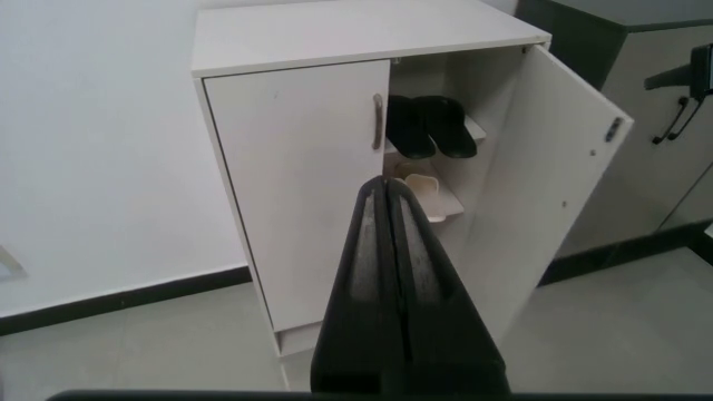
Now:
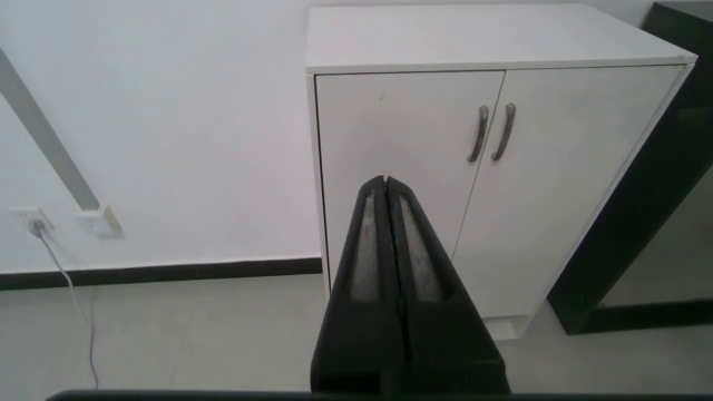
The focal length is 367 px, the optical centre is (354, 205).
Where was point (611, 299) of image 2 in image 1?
hidden
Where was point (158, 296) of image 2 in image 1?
[81, 335]
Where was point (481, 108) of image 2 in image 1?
[375, 97]
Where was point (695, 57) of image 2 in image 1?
[550, 36]
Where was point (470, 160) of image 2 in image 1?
[375, 148]
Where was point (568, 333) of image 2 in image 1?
hidden
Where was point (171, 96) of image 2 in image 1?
[57, 116]
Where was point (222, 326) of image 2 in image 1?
[158, 354]
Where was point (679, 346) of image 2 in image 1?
[588, 293]
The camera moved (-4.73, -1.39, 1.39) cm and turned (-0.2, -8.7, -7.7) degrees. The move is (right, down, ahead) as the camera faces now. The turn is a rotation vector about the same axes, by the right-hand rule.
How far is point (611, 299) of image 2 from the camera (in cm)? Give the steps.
Match in image 1: hidden, so can't triangulate
Depth by eye ≈ 95.2 cm
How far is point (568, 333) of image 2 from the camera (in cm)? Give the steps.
Match in image 1: hidden, so can't triangulate
Depth by eye ≈ 105.5 cm
